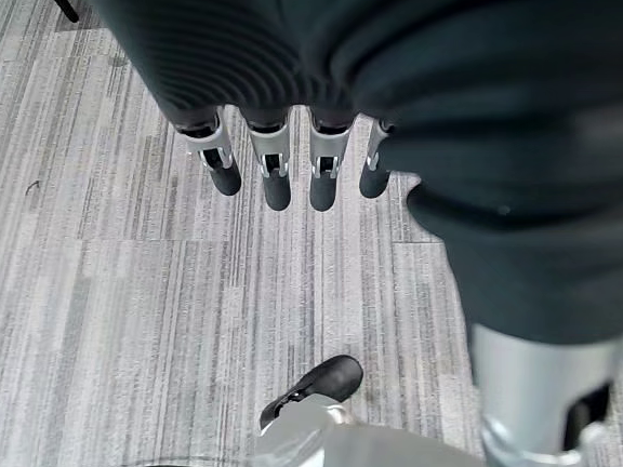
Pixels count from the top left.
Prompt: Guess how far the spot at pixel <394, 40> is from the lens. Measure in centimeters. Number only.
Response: 5.8

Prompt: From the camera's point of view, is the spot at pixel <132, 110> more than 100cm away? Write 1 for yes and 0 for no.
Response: 0

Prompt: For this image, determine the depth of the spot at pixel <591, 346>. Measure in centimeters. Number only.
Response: 7.5

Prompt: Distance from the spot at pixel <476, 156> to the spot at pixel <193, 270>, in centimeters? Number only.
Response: 58.4

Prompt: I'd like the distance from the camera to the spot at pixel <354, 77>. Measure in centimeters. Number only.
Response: 6.9

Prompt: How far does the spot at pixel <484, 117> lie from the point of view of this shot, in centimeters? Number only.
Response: 5.8

